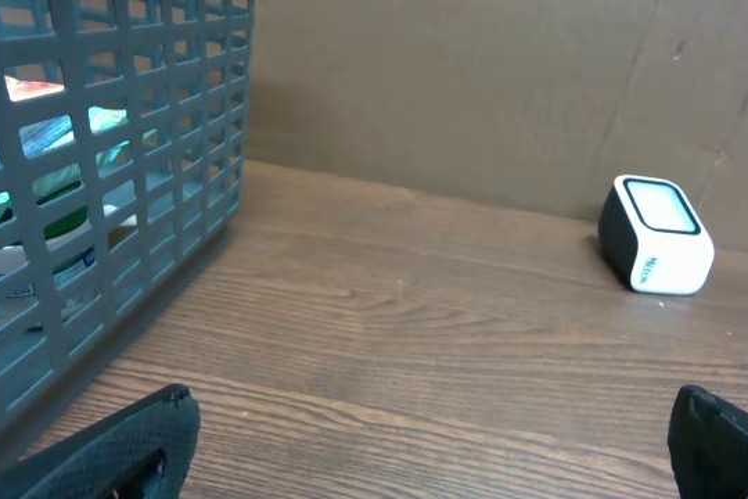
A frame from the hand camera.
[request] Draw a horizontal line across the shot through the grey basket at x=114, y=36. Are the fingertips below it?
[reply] Yes
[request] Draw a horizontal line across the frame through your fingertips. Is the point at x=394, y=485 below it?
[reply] Yes
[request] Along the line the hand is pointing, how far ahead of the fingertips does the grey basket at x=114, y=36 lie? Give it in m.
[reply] About 0.162 m
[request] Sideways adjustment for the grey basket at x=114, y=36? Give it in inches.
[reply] Left: 5.8 in
